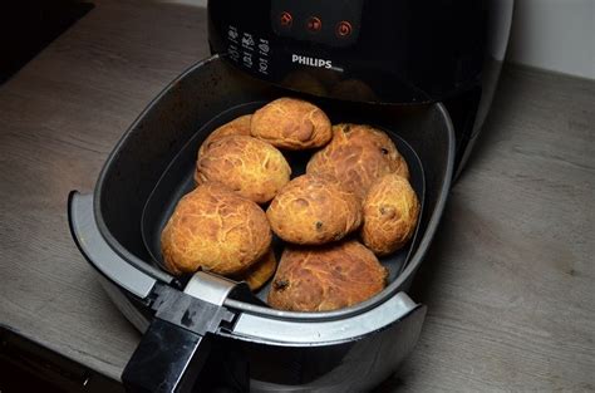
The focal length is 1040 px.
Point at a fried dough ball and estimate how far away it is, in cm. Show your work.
Position in the image: (326, 278)
Opposite edges: (271, 286), (384, 268)
Size in the image = √((384 - 271)² + (286 - 268)²) = 114 px
True size ≈ 7.8 cm
Distance from the camera = focal length × true size / size in the image = 1040 × 7.8 / 114 = 71.2 cm
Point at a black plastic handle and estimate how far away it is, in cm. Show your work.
Position in the image: (173, 343)
Opposite edges: (141, 392), (202, 300)
Size in the image = √((202 - 141)² + (392 - 300)²) = 110 px
True size ≈ 6.5 cm
Distance from the camera = focal length × true size / size in the image = 1040 × 6.5 / 110 = 61.5 cm
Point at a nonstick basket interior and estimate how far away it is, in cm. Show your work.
Position in the image: (296, 160)
Opposite edges: (151, 192), (424, 182)
Size in the image = √((424 - 151)² + (192 - 182)²) = 273 px
True size ≈ 21.2 cm
Distance from the camera = focal length × true size / size in the image = 1040 × 21.2 / 273 = 80.8 cm
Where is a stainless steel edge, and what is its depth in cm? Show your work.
Position in the image: (323, 328)
Opposite edges: (234, 334), (419, 306)
Size in the image = √((419 - 234)² + (334 - 306)²) = 187 px
True size ≈ 11.3 cm
Distance from the camera = focal length × true size / size in the image = 1040 × 11.3 / 187 = 62.8 cm
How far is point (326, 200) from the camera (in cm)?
71.0
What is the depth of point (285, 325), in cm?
62.3
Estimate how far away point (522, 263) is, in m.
0.832
